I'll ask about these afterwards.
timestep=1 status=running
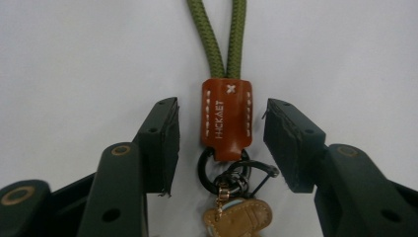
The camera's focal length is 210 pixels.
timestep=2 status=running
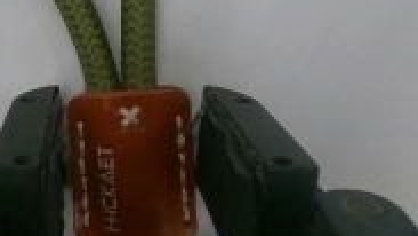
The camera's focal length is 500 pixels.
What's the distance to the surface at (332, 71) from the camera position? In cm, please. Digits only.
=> 11.8
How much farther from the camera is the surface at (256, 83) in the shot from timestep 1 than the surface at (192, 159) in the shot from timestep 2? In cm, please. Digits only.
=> 2.2
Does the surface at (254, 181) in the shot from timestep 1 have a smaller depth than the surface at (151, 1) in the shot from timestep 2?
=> no
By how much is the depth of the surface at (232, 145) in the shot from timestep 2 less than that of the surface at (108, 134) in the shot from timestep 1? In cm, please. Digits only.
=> 2.2
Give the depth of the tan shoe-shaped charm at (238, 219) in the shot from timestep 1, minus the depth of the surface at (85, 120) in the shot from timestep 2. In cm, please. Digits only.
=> 2.0
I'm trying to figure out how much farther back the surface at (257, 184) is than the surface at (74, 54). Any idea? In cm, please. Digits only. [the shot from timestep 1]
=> 2.4
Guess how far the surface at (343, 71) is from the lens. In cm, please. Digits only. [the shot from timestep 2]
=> 11.9
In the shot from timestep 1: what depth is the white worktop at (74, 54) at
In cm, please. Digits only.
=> 10.0
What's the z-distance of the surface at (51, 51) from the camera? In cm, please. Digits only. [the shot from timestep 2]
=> 10.4
